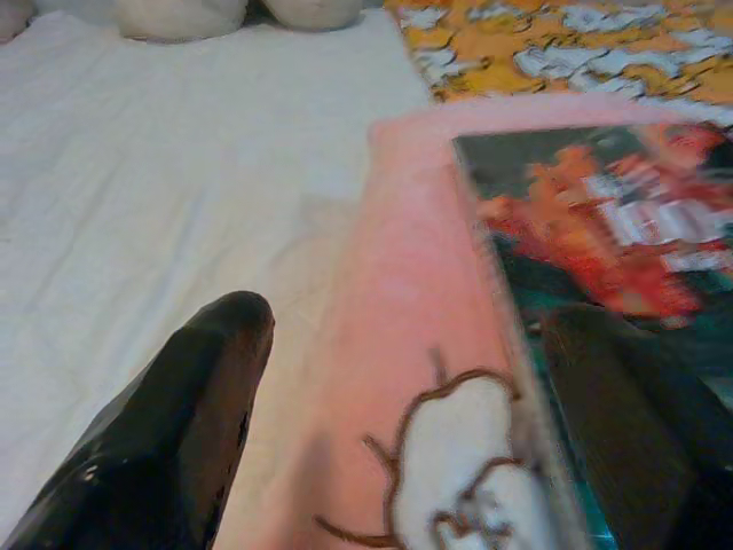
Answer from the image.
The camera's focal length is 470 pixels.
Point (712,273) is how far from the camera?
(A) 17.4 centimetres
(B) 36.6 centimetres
A

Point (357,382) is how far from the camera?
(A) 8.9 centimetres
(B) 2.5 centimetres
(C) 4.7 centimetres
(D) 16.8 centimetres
D

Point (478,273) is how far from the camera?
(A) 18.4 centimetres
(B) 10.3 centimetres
A

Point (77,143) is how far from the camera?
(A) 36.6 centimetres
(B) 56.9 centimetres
B

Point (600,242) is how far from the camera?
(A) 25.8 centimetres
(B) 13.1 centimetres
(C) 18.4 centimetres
C

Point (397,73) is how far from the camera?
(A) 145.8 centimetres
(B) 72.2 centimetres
B

